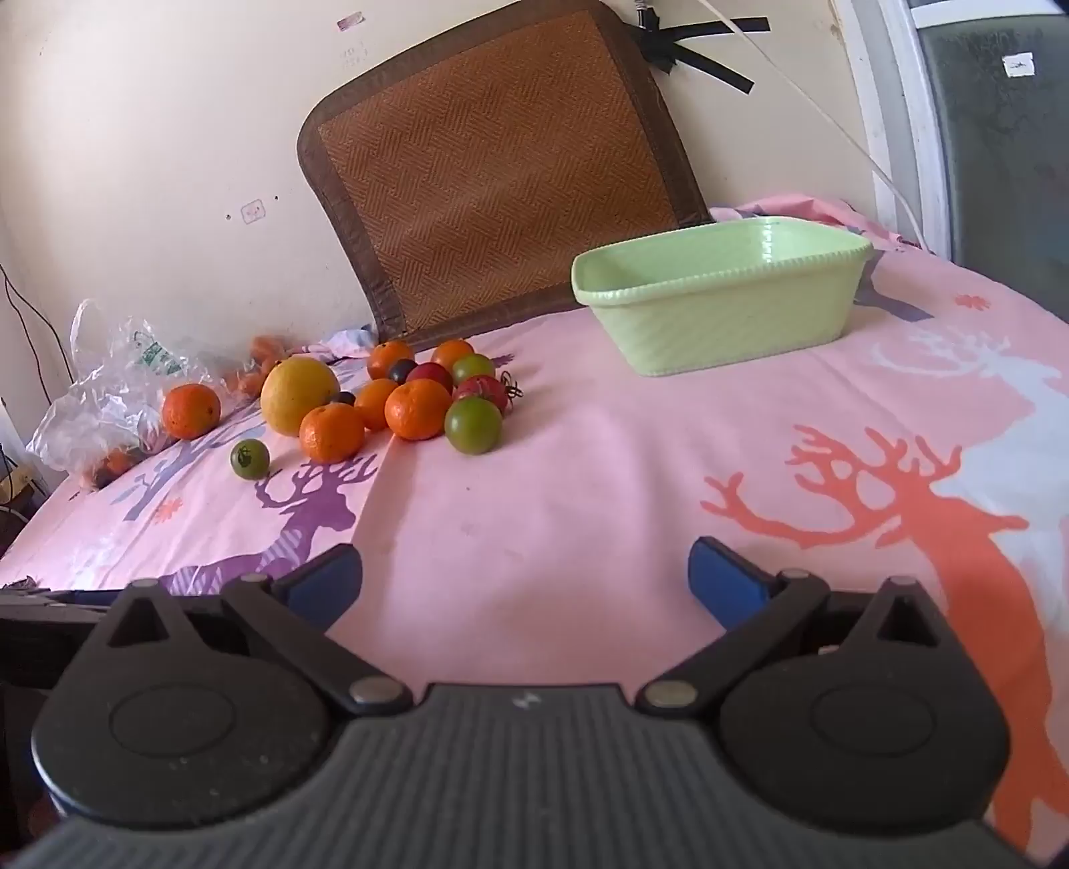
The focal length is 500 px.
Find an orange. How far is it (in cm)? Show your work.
Pixel: (417, 408)
Edges: (417, 380), (417, 440)
Apparent size = 440 - 380 = 60 px
Physical size ~ 3.4 cm
Distance = focal length * physical size / apparent size = 500 * 3.4 / 60 = 28.3 cm
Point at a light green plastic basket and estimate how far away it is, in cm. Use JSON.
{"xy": [714, 294], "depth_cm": 21.8}
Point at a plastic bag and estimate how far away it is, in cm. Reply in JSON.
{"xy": [105, 426], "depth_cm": 46.3}
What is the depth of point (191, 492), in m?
0.33
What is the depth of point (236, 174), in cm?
48.4
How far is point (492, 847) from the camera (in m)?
0.03
